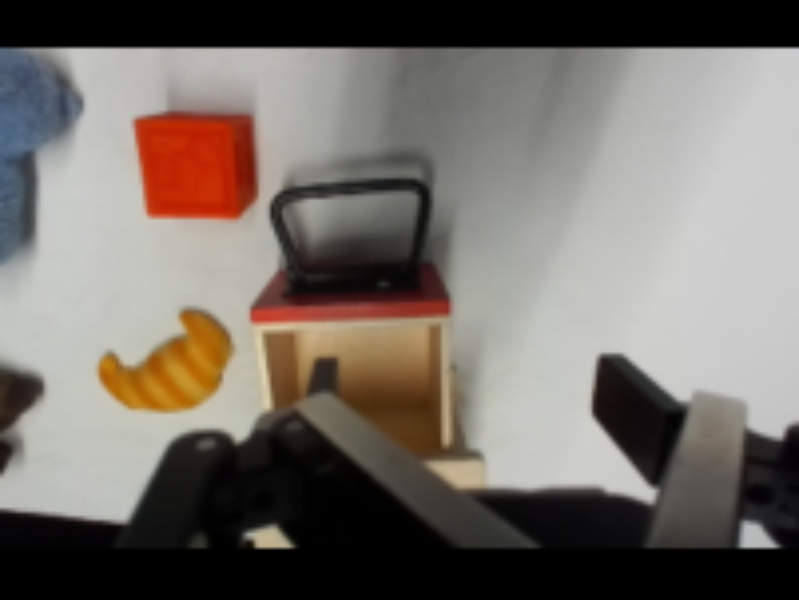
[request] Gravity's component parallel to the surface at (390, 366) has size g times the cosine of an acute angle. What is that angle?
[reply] 88 deg
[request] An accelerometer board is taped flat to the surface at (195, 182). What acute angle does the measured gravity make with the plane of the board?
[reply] 87 deg
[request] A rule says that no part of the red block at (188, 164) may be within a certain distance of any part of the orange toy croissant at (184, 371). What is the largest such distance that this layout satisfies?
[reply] 9 cm
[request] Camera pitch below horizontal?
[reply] 66 deg
